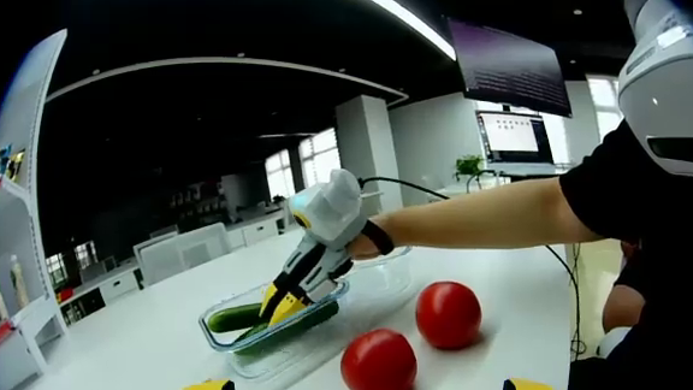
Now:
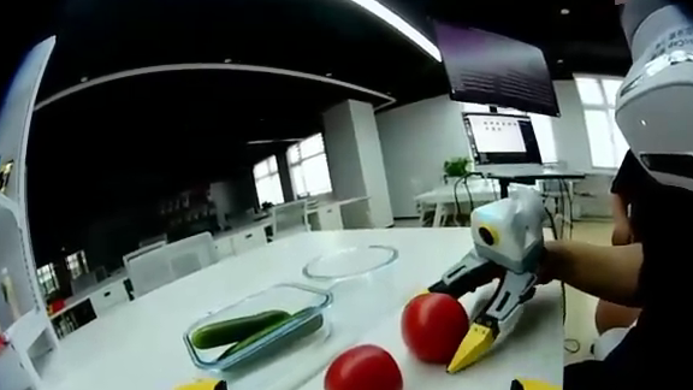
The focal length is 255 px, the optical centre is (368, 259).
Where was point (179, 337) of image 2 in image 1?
[194, 322]
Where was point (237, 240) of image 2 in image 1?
[249, 232]
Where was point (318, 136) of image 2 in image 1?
[330, 131]
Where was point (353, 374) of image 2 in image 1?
[368, 358]
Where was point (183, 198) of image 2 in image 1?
[194, 190]
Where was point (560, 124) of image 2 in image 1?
[572, 124]
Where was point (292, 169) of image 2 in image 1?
[305, 163]
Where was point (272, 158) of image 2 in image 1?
[284, 152]
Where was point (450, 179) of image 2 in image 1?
[462, 177]
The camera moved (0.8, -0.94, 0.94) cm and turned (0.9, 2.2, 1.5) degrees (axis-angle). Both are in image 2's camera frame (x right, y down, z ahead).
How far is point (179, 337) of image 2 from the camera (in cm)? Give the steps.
Same point in image 1: (194, 322)
Lens distortion: too large to triangulate
Estimated depth ≈ 37.9 cm
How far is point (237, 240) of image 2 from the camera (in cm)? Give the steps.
Same point in image 1: (249, 232)
Lens distortion: too large to triangulate
Estimated depth ≈ 233.7 cm
